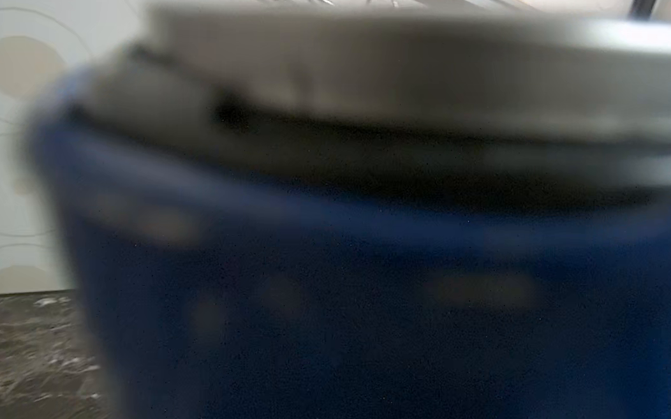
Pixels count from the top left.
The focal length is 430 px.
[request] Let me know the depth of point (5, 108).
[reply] I'd estimate 48.9 cm.
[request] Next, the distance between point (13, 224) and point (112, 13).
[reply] My estimate is 22.8 cm.
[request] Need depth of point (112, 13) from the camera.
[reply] 48.0 cm.
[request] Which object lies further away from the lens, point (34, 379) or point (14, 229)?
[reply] It would be point (14, 229).
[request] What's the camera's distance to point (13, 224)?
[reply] Close to 53.3 cm.
